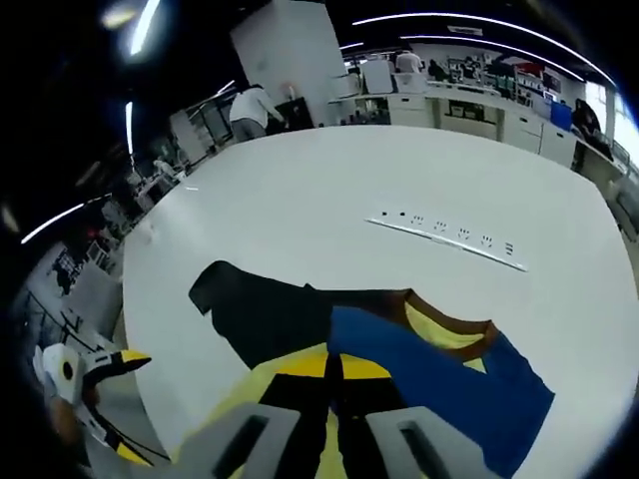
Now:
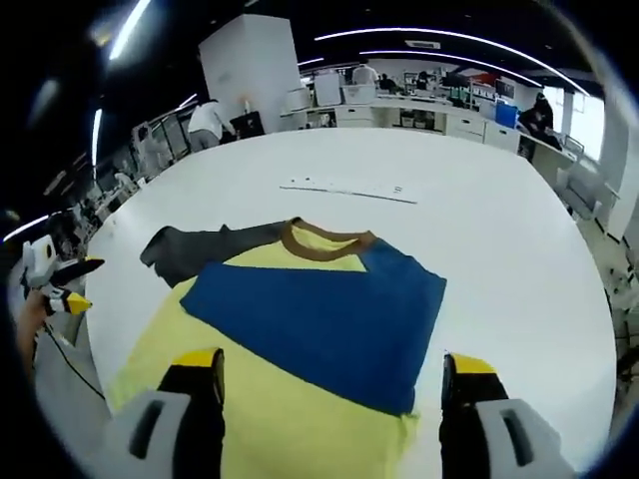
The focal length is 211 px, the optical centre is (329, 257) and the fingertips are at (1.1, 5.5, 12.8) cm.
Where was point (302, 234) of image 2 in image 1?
[418, 318]
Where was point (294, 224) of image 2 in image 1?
[407, 300]
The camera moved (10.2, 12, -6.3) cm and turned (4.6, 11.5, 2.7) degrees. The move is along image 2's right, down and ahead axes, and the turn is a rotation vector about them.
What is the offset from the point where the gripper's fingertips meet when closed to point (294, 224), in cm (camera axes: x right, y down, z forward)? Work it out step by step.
Same point in image 1: (407, 300)
Lens distortion: small
Corrected for the turn = (407, 300) rotated by (-4.6, -11.5, -2.7) degrees = (365, 313)
Parallax in y = 313 - 224 = 89 px
Pixels from centre = 313 - 257 = 56 px
Depth = (focal length * move down - pixels from centre * move ahead) / parallax = (211 * 12 - 56 * (-6.3)) / 89 = (2532 - (-352.8)) / 89 = 2884.8 / 89 = 32.4 cm
Right of the camera ~ -5.6 cm
Down from the camera ~ -5.3 cm
Offset = (right, down, depth) - fingertips = (-5.6, -5.3, 32.4) - (1.1, 5.5, 12.8) = (-6.7, -10.8, 19.6) cm
Would closing now pinch that exact spot? no
